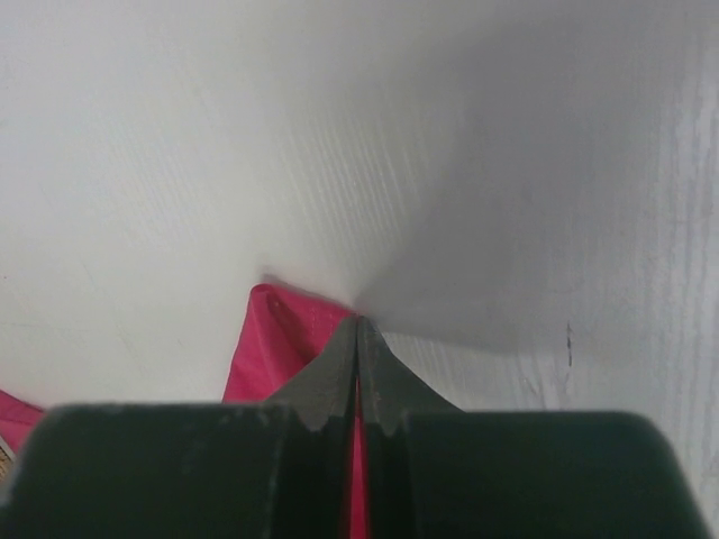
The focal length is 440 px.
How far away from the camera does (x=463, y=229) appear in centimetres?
12.1

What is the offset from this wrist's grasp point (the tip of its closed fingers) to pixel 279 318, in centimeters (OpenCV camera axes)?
(-3.1, -0.1, 1.8)

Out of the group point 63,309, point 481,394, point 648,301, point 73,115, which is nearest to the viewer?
point 648,301

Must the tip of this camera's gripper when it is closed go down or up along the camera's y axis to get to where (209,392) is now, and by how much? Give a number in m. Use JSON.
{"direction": "down", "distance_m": 0.044}

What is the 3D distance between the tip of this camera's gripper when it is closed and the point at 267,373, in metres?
0.050

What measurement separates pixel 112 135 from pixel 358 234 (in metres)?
0.109

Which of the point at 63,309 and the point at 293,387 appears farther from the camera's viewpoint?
the point at 63,309

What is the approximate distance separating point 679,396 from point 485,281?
0.058 metres

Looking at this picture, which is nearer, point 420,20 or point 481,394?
point 420,20

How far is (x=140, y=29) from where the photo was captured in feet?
0.455

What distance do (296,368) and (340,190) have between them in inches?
2.91

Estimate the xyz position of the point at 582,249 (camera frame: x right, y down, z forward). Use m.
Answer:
(0.054, -0.006, 0.109)

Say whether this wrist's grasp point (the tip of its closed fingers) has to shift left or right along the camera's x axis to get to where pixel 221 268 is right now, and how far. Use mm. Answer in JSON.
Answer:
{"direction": "left", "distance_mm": 55}

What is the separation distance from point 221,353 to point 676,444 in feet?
0.573

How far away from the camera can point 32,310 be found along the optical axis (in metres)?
0.285

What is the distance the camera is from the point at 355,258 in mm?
143

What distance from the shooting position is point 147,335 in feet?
0.749

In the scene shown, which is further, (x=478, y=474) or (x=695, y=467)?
(x=695, y=467)

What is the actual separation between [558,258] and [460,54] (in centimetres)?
5.6

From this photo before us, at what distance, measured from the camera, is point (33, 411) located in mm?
370

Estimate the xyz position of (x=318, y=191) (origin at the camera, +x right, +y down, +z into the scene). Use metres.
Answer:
(-0.014, -0.026, 0.137)

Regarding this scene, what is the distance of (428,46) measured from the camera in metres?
0.103

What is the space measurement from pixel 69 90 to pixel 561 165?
17.9 cm

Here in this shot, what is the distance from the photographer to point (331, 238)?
14.3 centimetres

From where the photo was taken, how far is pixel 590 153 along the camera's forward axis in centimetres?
9.8

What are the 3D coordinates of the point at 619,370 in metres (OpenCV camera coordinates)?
(0.070, 0.026, 0.120)

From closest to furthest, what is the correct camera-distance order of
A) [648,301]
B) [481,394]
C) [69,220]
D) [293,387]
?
[293,387] < [648,301] < [481,394] < [69,220]
